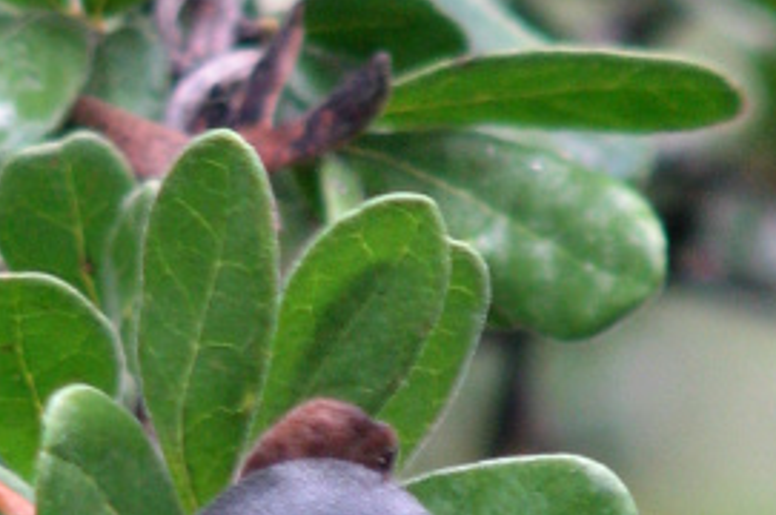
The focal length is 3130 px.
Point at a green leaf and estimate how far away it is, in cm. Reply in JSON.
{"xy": [207, 310], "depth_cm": 18.6}
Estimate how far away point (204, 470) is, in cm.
18.8
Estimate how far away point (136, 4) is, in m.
0.226
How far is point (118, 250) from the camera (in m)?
0.204
